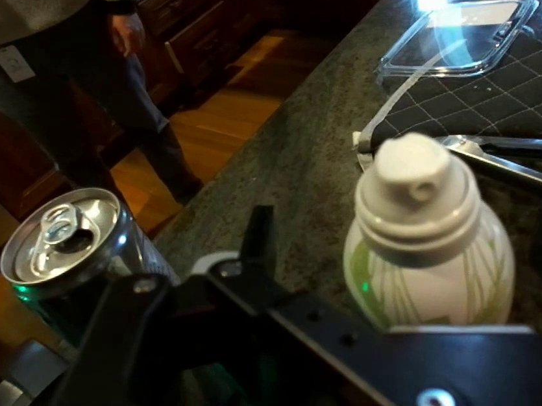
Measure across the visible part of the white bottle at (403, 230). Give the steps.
Physical size ≈ 4.6 cm
Edge pixels: (348, 233), (502, 226)
Size in the image = sqrt((502 - 348)^2 + (233 - 226)^2) = 154 px
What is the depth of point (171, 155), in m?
1.638
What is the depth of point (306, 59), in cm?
232.9
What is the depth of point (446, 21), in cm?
54.9
